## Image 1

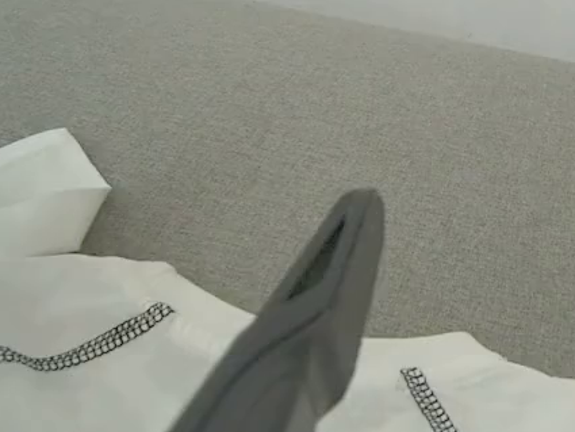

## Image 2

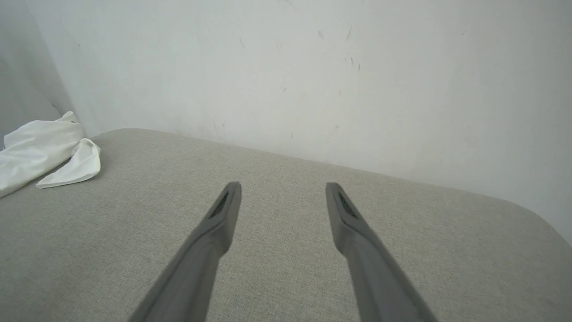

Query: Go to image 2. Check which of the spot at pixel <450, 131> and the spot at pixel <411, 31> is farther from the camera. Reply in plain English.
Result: Out of the spot at pixel <450, 131> and the spot at pixel <411, 31>, the one further from the camera is the spot at pixel <450, 131>.
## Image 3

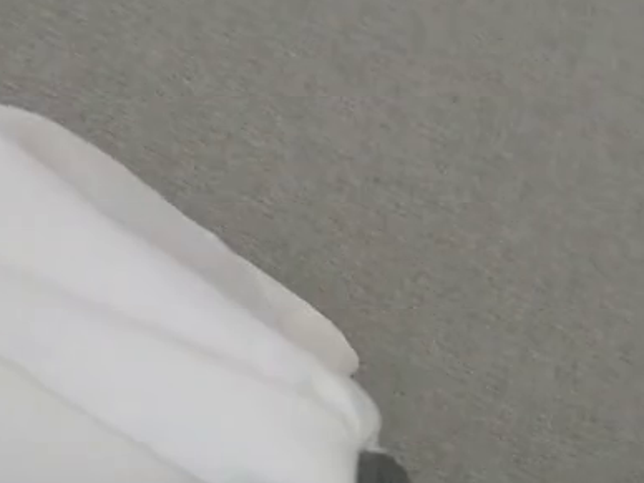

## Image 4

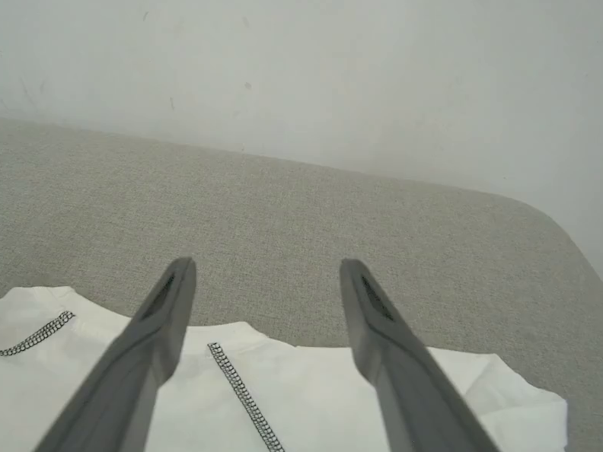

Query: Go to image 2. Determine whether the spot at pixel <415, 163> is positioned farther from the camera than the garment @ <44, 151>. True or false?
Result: True.
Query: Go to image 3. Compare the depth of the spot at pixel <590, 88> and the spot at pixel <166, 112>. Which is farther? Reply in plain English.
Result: Given the spot at pixel <590, 88> and the spot at pixel <166, 112>, the farther one from the lens is the spot at pixel <590, 88>.
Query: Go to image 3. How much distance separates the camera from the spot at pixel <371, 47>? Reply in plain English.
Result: Seen from the camera, the spot at pixel <371, 47> lies at a depth of 32.2 centimeters.
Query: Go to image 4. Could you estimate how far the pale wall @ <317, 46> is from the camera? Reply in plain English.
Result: Seen from the camera, the pale wall @ <317, 46> lies at a depth of 52.7 centimeters.
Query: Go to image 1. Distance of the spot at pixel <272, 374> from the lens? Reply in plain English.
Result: Along the camera's viewing axis, the spot at pixel <272, 374> is 8.5 centimeters out.
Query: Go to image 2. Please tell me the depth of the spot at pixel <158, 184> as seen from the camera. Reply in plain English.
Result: Seen from the camera, the spot at pixel <158, 184> lies at a depth of 38.4 centimeters.
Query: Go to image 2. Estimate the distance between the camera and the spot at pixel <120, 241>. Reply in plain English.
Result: The z-distance from the camera to the spot at pixel <120, 241> is 28.5 centimeters.
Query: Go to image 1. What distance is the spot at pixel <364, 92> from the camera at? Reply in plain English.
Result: The estimated depth of the spot at pixel <364, 92> from the camera is 43.0 centimeters.
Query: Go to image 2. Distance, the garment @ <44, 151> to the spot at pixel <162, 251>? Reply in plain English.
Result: The 3D distance between the garment @ <44, 151> and the spot at pixel <162, 251> comes to 37.1 centimeters.
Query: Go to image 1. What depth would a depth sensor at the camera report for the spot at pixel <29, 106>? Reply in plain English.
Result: Looking through the camera, the spot at pixel <29, 106> is about 42.7 centimeters away.
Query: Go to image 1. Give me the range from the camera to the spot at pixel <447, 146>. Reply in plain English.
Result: The spot at pixel <447, 146> lies at roughly 38.0 centimeters from the camera.
